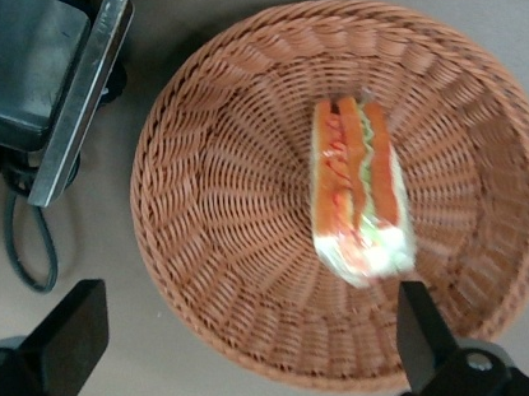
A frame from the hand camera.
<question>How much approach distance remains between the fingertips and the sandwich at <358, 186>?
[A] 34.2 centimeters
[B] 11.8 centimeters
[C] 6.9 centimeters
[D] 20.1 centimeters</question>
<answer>B</answer>
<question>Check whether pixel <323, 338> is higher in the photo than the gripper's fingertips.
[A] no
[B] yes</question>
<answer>A</answer>
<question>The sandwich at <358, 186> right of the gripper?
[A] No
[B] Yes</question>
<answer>B</answer>
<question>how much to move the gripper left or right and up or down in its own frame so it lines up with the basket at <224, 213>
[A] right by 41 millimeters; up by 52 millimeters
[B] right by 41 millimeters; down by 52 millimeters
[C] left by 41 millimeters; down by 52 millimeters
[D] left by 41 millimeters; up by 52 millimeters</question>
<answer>C</answer>
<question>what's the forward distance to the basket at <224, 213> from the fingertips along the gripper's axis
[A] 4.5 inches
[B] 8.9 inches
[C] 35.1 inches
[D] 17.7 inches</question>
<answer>B</answer>
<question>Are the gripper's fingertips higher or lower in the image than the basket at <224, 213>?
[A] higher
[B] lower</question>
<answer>B</answer>
